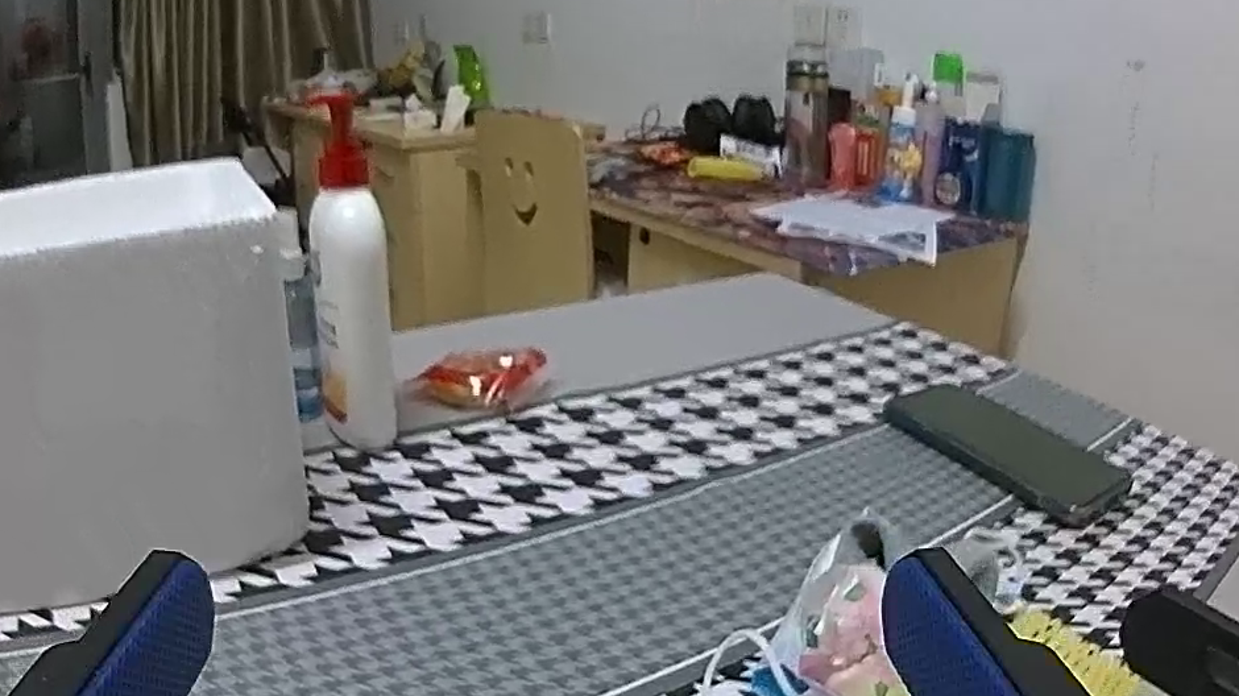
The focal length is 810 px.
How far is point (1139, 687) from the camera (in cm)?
23.7
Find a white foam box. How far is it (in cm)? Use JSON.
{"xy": [81, 348], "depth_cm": 27.7}
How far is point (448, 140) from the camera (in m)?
1.96
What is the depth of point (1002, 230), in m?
1.08
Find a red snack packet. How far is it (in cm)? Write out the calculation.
Location: (498, 378)
Opposite edges: (415, 384), (542, 376)
Span in pixels = √((542 − 415)² + (384 − 376)²) = 127 px
Physical span ≈ 8.1 cm
Distance from the camera = focal length × physical span ÷ span in pixels = 810 × 8.1 ÷ 127 = 51.7 cm
